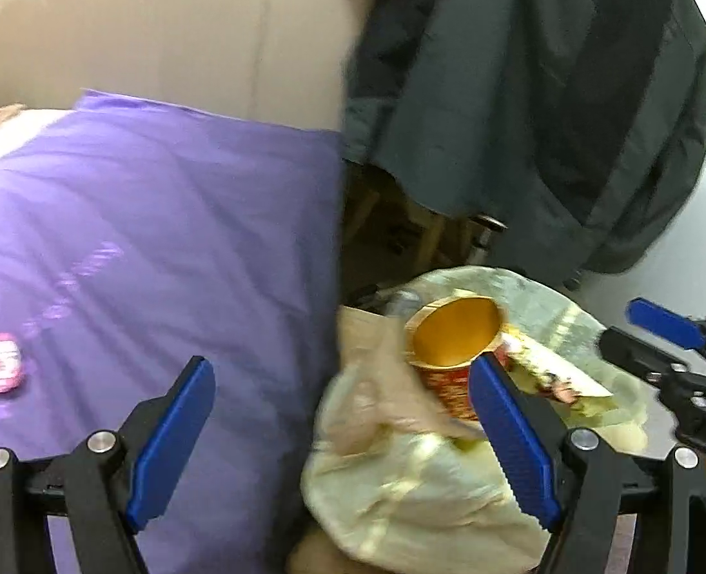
As the crow flies, the surface at (368, 389) to the surface at (98, 41) is 33.7 inches.
The photo places the surface at (598, 391) at a depth of 9.3 inches.
The straight-line distance between the surface at (598, 391) and the surface at (518, 415) is 8.2 inches.
Seen from the camera, the surface at (98, 41) lies at a depth of 22.8 inches.
